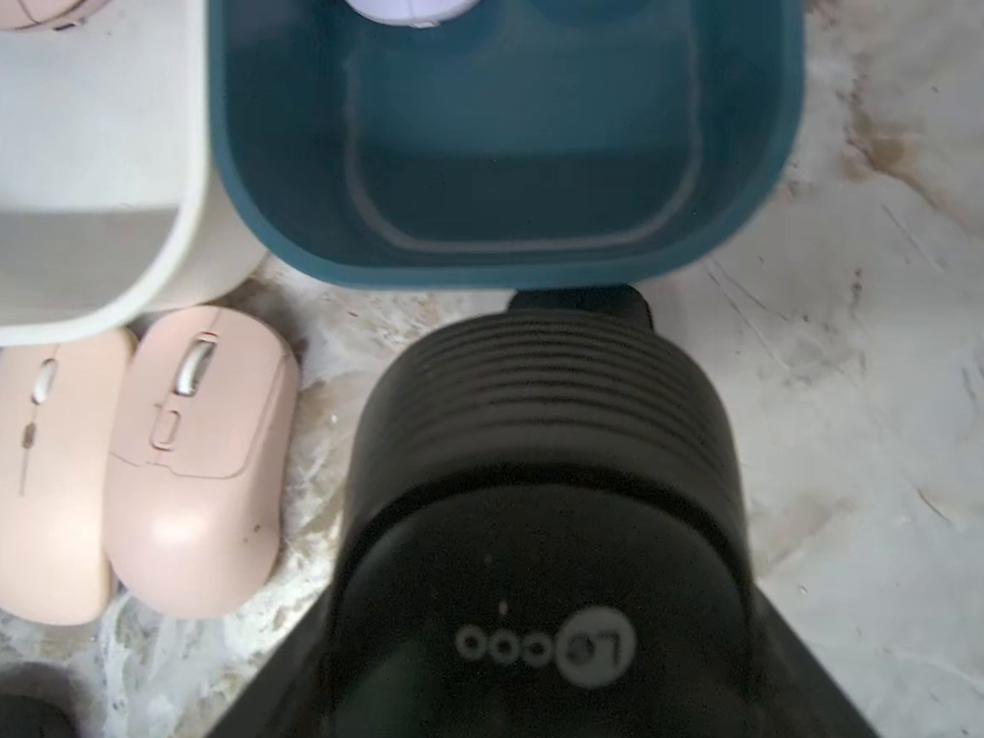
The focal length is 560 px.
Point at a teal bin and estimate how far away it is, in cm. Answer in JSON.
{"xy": [555, 142], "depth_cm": 21.3}
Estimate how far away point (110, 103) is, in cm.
23.2
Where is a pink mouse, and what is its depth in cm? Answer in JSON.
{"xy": [214, 373], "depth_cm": 19.7}
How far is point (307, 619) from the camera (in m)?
0.082
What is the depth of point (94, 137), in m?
0.232
